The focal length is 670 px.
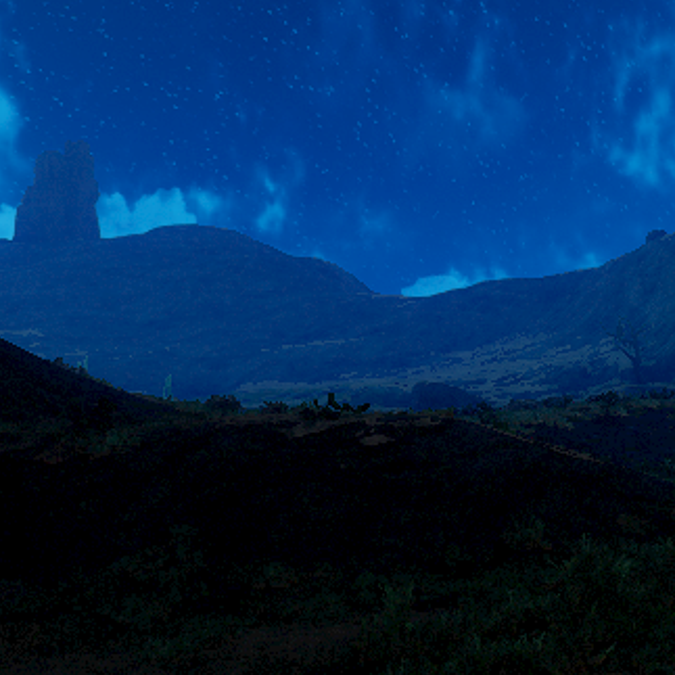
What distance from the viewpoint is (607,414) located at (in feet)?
68.4

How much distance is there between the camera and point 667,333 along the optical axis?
62.6 m

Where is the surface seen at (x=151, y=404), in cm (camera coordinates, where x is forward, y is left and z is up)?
(1483, 387, -142)

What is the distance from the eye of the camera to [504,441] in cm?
938

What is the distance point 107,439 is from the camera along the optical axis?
381 inches

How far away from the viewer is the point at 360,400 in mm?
61782

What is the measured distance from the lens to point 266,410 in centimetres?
1341

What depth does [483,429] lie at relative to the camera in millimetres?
9764

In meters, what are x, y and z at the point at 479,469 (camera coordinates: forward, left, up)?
(8.50, -1.86, -1.70)

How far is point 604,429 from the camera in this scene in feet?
64.6

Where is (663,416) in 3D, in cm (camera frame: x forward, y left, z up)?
(2041, -1049, -257)

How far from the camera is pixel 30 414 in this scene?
11.9 meters
